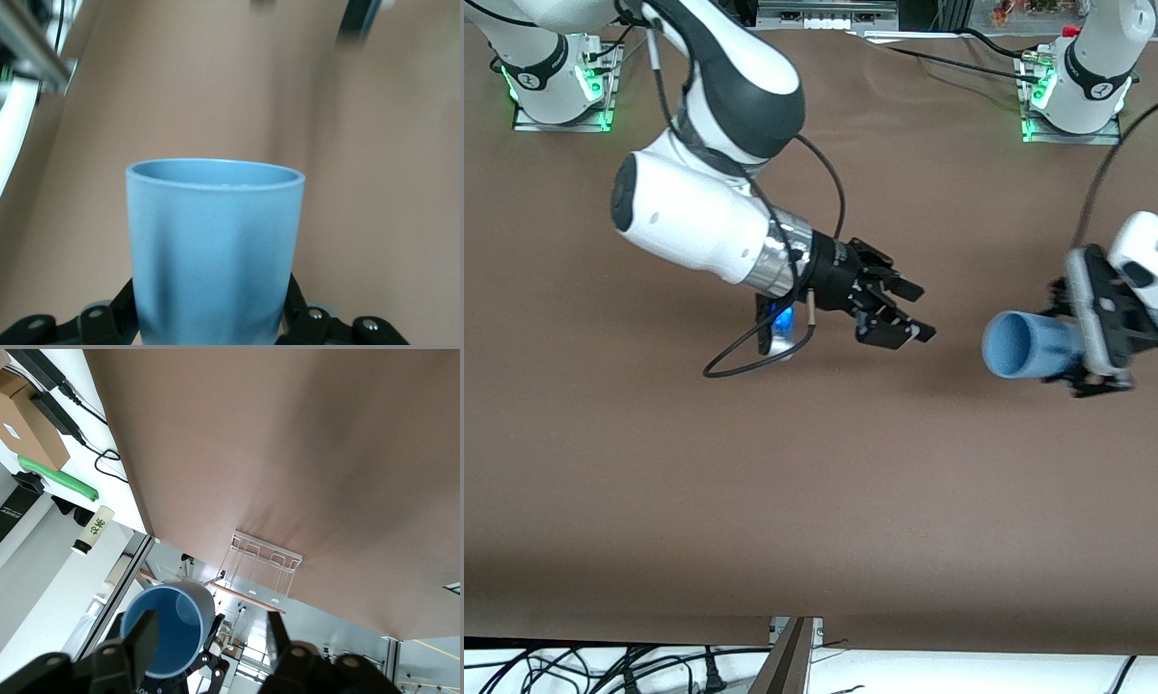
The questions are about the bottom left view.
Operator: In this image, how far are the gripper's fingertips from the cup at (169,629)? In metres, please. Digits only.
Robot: 0.154
